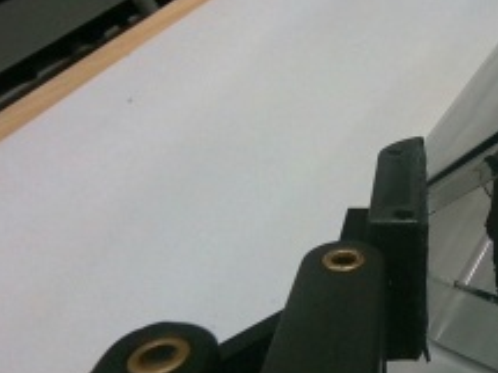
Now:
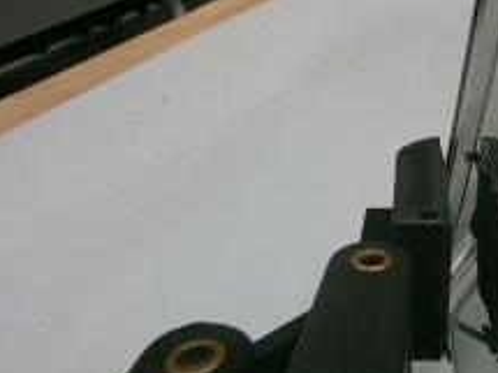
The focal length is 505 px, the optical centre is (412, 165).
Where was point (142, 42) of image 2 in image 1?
[108, 50]
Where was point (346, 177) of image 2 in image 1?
[304, 147]
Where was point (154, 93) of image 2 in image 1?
[119, 96]
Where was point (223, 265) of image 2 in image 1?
[192, 244]
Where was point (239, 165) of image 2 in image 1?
[203, 151]
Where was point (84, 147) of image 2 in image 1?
[57, 155]
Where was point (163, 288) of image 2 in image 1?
[137, 273]
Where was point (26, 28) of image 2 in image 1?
[11, 57]
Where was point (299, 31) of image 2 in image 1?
[255, 15]
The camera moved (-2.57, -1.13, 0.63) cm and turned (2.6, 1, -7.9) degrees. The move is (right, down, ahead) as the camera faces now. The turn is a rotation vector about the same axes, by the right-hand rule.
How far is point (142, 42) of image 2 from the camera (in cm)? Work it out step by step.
In image 1: (108, 50)
Lens distortion: small
With the camera's turn undone = (108, 50) rotated by (-2.6, -1, 7.9) degrees = (117, 32)
Shift in x = 117 - 142 = -25 px
Pixels from centre = 117 - 412 = -295 px
Depth = (focal length * move right - pixels from centre * move ahead) / shift = (505 * (-2.57) - (-295) * 0.63) / (-25) = (-1297.85 - (-185.85)) / (-25) = -1112 / (-25) = 44.5 cm
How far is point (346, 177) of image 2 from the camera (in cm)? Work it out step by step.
In image 1: (304, 147)
Lens distortion: small
With the camera's turn undone = (304, 147) rotated by (-2.6, -1, 7.9) degrees = (297, 155)
Shift in x = 297 - 346 = -49 px
Pixels from centre = 297 - 412 = -115 px
Depth = (focal length * move right - pixels from centre * move ahead) / shift = (505 * (-2.57) - (-115) * 0.63) / (-49) = (-1297.85 - (-72.45)) / (-49) = -1225.4 / (-49) = 25.0 cm
